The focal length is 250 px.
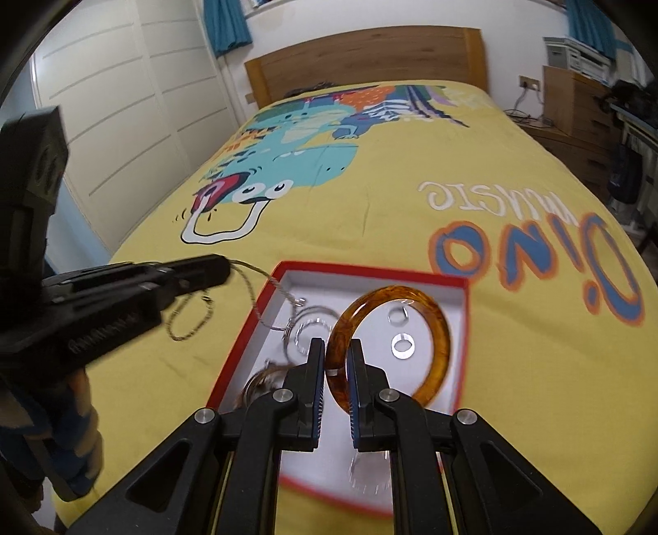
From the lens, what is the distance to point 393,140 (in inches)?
23.36

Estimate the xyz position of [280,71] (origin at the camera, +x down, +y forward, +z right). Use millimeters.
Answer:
(-1417, 1249, -367)

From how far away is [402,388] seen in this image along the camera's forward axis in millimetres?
198

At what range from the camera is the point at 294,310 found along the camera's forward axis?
0.921 feet

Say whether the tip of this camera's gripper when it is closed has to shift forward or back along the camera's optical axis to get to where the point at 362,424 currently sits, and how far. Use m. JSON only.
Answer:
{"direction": "back", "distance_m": 0.064}

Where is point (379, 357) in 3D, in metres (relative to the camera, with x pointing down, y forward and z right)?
(0.070, 0.222, 0.041)

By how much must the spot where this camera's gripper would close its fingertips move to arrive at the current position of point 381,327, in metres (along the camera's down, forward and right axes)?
(0.009, 0.111, 0.044)

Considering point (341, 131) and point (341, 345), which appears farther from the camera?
point (341, 131)

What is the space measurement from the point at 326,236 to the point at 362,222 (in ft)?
0.183

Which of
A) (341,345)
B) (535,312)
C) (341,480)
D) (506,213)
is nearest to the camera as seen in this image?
(341,345)

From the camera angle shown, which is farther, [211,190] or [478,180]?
[211,190]

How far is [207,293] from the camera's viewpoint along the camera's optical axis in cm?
33.9

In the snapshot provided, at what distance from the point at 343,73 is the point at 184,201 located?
1.291 m

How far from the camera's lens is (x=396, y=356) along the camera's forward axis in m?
0.218

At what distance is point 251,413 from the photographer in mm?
63

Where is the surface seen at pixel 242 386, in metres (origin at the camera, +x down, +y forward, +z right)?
(0.106, 0.229, -0.093)

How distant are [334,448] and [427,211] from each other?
0.323 meters

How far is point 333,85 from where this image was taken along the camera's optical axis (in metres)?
1.260

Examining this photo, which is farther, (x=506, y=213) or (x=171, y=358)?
(x=506, y=213)

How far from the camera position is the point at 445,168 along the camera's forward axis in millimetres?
438

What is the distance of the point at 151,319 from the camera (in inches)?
3.11

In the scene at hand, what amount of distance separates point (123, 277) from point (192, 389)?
0.185 meters

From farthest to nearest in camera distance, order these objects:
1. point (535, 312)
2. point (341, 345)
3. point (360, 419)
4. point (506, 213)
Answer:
point (506, 213) > point (535, 312) > point (341, 345) > point (360, 419)

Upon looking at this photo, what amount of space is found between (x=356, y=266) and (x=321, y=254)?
8.4cm

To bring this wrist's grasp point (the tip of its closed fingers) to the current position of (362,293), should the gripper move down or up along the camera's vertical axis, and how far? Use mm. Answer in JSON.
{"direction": "up", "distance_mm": 24}

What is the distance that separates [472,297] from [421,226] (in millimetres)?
129

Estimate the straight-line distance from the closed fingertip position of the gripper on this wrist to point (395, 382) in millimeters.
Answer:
104
